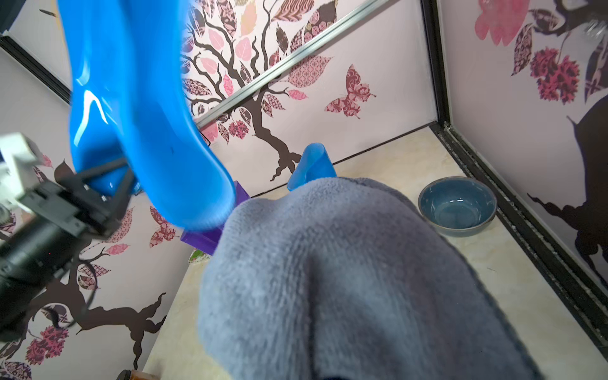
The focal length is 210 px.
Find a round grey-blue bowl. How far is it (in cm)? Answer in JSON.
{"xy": [457, 206], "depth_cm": 52.8}
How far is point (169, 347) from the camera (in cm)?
73.0
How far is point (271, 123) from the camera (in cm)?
88.5
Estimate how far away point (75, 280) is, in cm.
70.5
